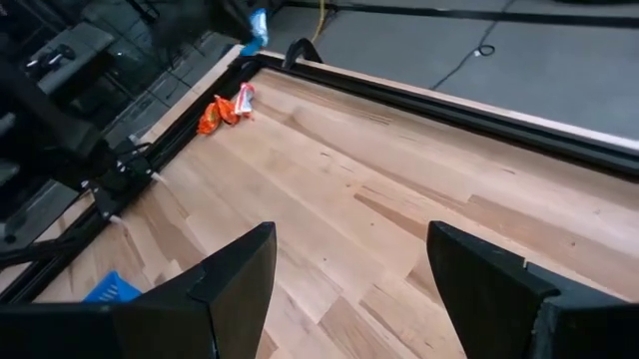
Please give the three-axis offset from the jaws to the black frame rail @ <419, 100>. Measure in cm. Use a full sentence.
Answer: Measured from the fingertips in the gripper frame, the black frame rail @ <419, 100> lies 11.2cm to the right, 0.5cm up and 33.9cm forward.
